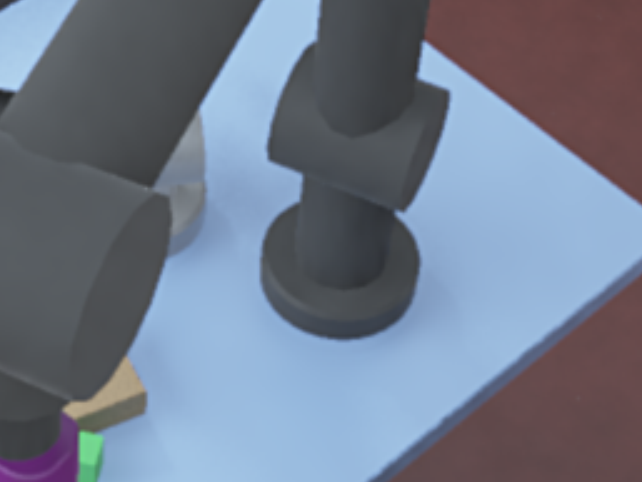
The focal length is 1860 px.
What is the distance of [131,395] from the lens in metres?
1.406

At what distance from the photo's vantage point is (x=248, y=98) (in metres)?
1.645

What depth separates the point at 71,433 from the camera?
90.0 centimetres

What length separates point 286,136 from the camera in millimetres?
1352

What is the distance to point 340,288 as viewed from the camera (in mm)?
1478

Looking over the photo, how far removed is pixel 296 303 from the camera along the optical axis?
1.471 m

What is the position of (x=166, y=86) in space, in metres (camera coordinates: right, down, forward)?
(-0.069, -0.069, 0.826)

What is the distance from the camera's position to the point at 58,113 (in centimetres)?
80.2

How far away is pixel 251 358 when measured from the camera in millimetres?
1475

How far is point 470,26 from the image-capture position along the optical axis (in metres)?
2.955
